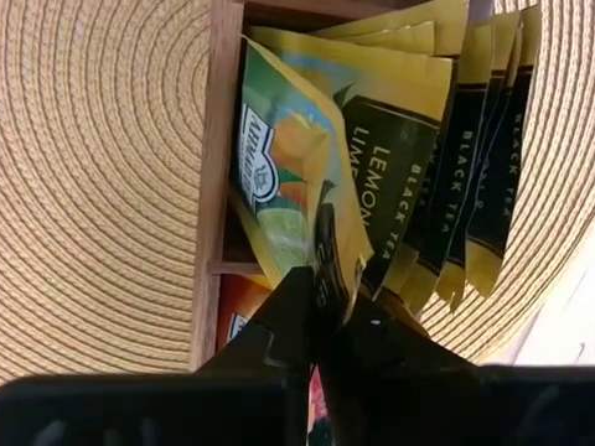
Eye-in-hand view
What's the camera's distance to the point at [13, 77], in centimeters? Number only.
13.9

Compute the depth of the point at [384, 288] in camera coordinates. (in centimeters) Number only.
11.2

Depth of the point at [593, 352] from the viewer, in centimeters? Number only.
23.6

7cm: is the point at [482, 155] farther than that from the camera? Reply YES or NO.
YES

